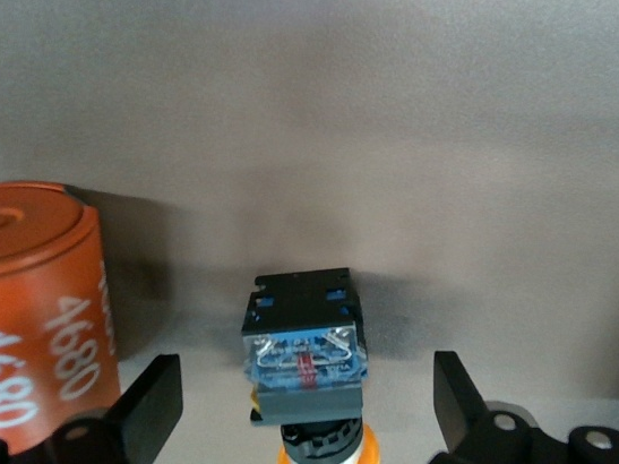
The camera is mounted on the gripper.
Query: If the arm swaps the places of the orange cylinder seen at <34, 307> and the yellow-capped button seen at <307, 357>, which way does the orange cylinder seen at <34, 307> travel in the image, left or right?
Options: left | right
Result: right
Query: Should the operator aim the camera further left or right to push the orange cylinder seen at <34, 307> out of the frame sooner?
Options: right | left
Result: right
